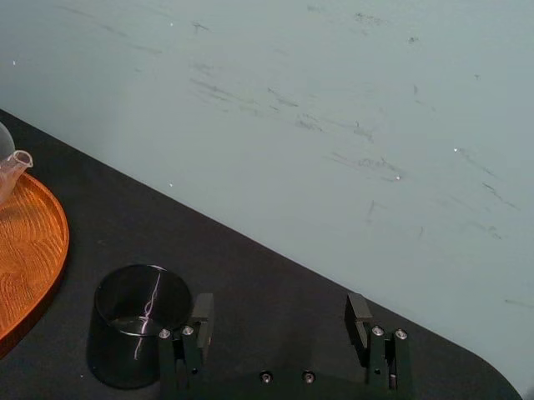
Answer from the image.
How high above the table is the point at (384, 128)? It's 19.7 centimeters up.
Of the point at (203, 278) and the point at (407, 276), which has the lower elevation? The point at (203, 278) is lower.
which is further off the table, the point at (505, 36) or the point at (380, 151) It's the point at (505, 36).
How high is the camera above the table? The camera is at 23.9 centimeters.
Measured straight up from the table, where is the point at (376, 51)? Its height is 26.3 centimeters.
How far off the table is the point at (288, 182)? Its height is 9.3 centimeters.
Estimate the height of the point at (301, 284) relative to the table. It's 0.0 centimeters up.
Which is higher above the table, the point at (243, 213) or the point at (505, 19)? It's the point at (505, 19).
